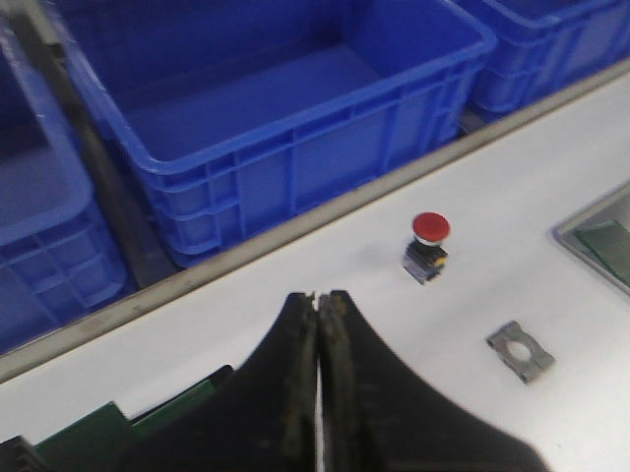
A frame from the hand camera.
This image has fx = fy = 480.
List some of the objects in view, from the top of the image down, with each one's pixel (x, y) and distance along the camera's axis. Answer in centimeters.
1. blue plastic bin: [545, 46], 59.9 cm
2. blue plastic bin: [235, 120], 64.1 cm
3. gray metal tray: [615, 206], 60.6 cm
4. green circuit board: [608, 241], 56.8 cm
5. blue plastic bin: [60, 262], 36.7 cm

